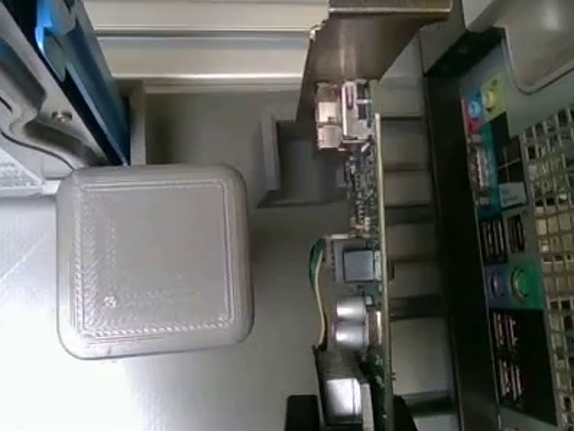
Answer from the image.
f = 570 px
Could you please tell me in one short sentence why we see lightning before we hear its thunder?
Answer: Light travels much faster through air than sound does.
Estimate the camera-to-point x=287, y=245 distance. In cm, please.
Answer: It's about 23.1 centimeters away.
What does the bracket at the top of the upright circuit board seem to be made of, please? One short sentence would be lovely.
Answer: It seems to be made of metal.
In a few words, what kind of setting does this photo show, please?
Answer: Inside an open computer case
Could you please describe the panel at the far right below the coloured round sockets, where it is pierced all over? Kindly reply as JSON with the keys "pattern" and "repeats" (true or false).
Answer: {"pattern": "grid of small holes", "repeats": true}
